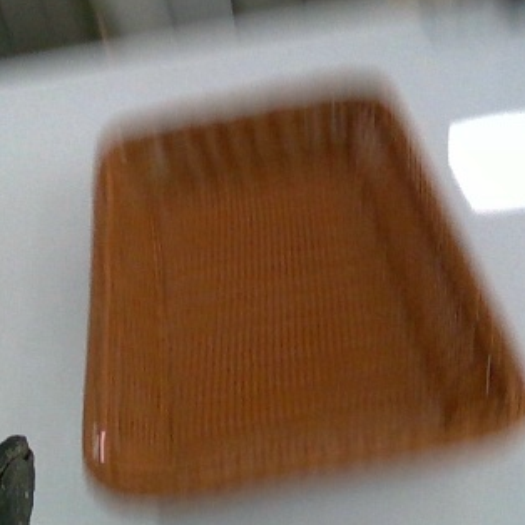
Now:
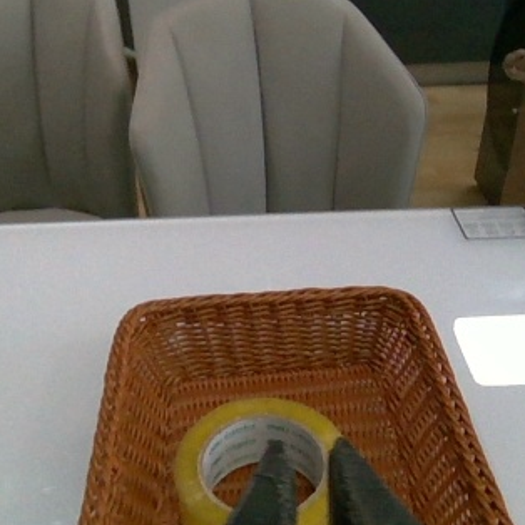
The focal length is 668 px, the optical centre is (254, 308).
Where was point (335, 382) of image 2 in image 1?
[311, 186]
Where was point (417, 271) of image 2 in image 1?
[387, 75]
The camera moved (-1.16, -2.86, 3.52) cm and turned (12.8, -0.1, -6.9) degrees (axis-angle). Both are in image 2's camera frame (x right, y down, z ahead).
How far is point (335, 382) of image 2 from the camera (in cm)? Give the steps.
In image 1: (311, 186)
Lens distortion: small
Without the rotation = (311, 186) rotated by (-12.8, 0.1, 6.9) degrees = (316, 344)
Parallax in y = 344 - 382 = -38 px
Pixels from centre = 344 - 308 = 36 px
Depth = (focal length * move down - pixels from centre * move ahead) / parallax = (668 * (-2.86) - 36 * 3.52) / (-38) = (-1910.48 - 126.72) / (-38) = -2037.2 / (-38) = 53.6 cm
